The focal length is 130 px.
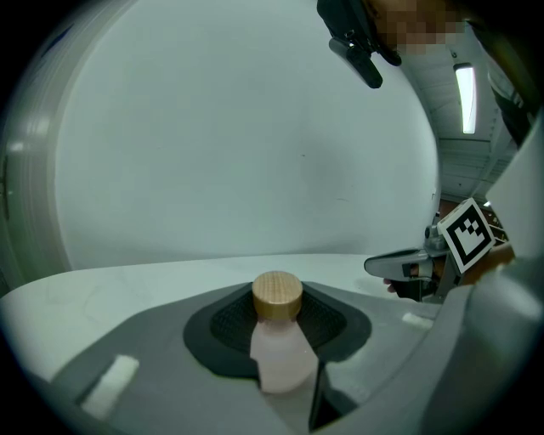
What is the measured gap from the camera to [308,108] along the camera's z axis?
0.787 feet

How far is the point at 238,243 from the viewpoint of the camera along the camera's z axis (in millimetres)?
269

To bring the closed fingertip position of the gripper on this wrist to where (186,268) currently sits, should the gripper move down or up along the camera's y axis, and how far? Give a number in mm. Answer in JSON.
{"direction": "down", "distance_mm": 44}

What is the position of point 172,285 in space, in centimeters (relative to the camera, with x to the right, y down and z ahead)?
(-16.1, 10.9, 16.2)

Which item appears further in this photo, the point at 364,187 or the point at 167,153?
the point at 364,187

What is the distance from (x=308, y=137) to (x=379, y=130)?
35.9 cm

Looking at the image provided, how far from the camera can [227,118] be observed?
0.20m

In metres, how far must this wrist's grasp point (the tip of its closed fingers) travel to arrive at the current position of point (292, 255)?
0.23

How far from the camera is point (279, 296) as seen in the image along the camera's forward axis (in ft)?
0.27

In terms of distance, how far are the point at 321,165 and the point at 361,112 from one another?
0.27 m

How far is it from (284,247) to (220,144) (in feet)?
0.87

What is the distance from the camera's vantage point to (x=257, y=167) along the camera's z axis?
24.2 centimetres

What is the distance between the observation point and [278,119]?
227mm

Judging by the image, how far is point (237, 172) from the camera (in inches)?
9.12

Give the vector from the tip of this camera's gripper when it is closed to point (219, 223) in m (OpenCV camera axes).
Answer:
(-0.112, -0.042, 0.135)

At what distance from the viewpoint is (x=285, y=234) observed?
1.001 feet

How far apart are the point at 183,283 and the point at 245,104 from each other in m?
0.34

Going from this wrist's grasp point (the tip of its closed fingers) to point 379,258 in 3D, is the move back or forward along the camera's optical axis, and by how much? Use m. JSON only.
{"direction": "forward", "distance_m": 0.060}

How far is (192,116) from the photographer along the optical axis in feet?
0.57

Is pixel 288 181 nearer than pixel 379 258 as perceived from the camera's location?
No

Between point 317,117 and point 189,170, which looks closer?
point 189,170

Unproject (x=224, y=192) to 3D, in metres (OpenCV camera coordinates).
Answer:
(-0.090, -0.048, 0.233)

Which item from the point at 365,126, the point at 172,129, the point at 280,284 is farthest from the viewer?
the point at 365,126

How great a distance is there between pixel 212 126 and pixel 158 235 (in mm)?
234

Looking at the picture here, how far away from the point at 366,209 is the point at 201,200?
0.51m

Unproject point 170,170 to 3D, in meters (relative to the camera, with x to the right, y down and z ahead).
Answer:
(-0.181, -0.084, 0.186)

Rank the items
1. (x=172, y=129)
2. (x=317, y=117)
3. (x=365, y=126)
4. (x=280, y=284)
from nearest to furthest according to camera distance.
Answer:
1. (x=280, y=284)
2. (x=172, y=129)
3. (x=317, y=117)
4. (x=365, y=126)
